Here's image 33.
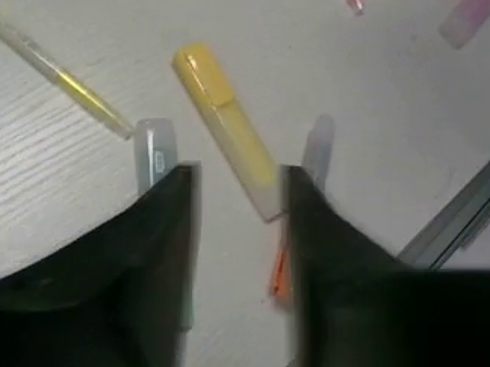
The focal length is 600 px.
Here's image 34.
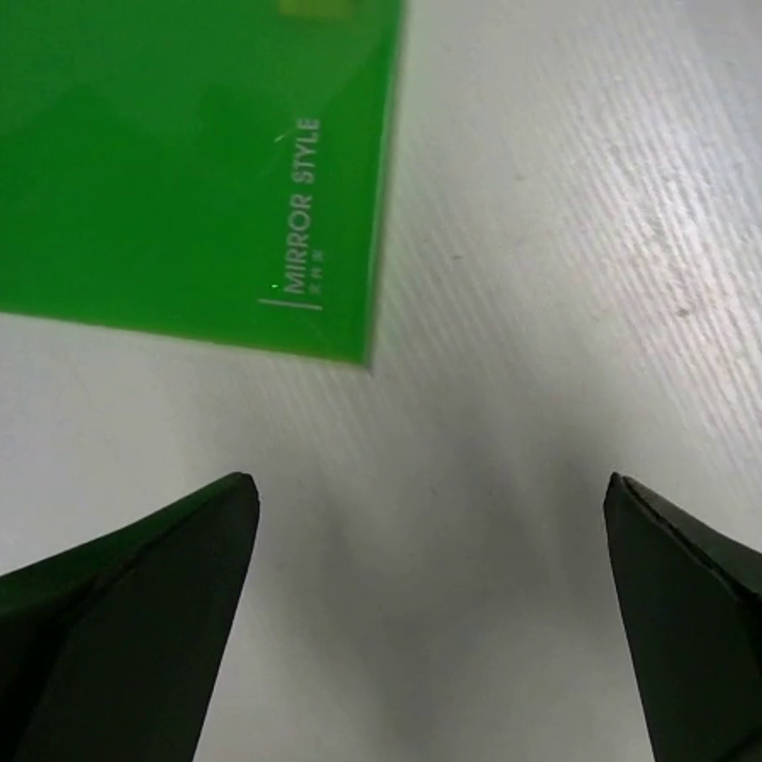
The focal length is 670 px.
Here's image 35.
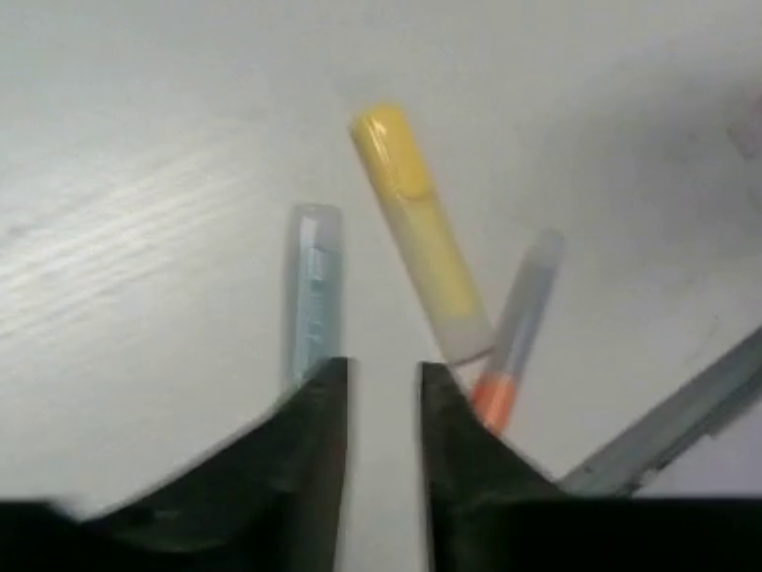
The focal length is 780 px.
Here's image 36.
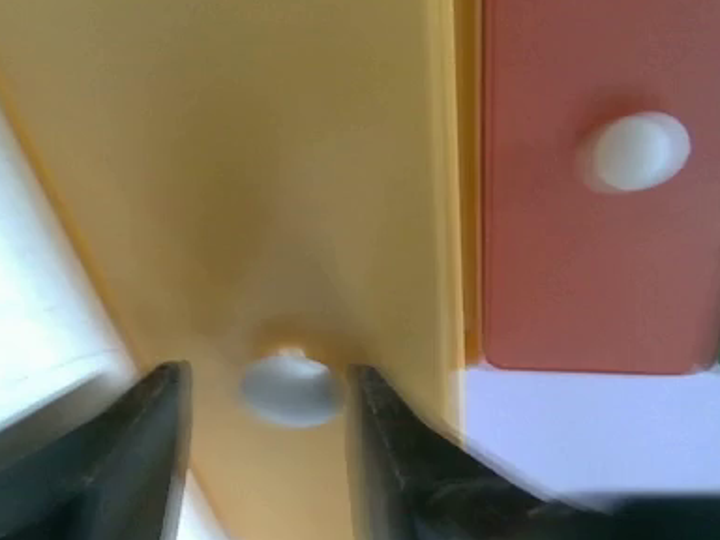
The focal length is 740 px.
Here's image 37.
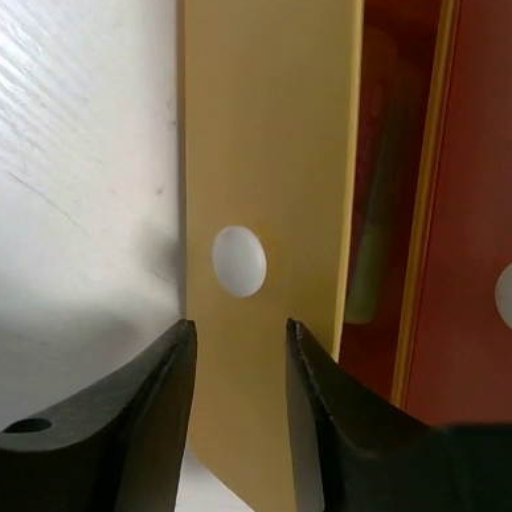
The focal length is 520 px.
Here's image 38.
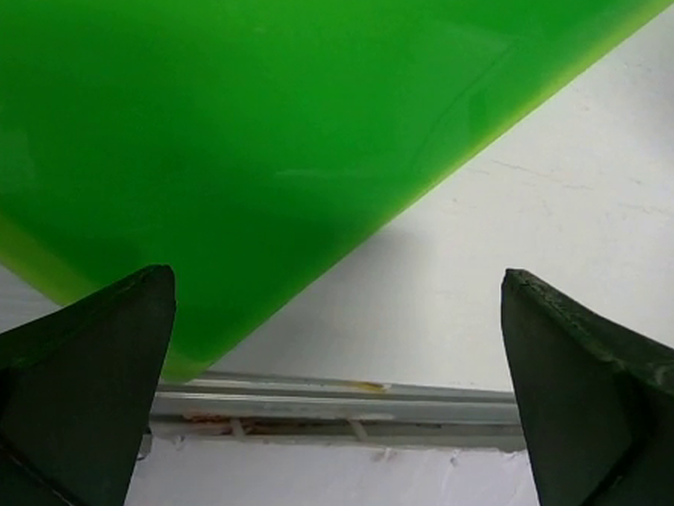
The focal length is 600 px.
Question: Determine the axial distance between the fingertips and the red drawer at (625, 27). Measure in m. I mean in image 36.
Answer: approx. 0.066 meters

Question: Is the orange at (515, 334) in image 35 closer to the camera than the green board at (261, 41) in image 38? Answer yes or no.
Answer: no

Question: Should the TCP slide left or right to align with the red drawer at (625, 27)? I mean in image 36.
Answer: right

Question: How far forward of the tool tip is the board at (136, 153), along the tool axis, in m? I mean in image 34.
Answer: approx. 0.121 meters

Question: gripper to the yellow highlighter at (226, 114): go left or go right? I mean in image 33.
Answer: left

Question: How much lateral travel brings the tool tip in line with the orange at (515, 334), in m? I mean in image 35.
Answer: 0.050 meters right

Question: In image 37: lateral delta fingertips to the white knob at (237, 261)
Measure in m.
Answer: 0.001 meters left

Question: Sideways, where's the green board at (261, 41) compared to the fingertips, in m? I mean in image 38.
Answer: 0.019 meters left

